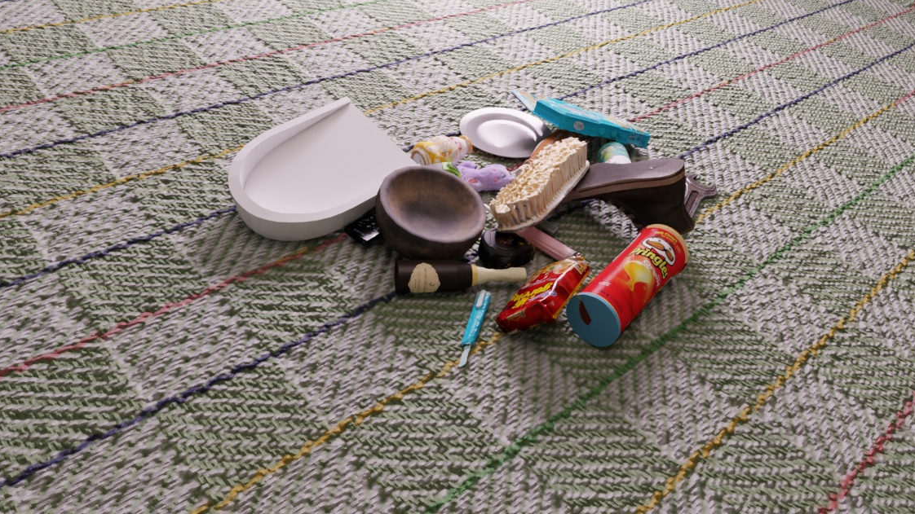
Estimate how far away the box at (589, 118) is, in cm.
142.1
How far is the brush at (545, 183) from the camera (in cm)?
117.6
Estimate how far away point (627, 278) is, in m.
1.020
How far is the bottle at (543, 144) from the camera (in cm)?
131.8
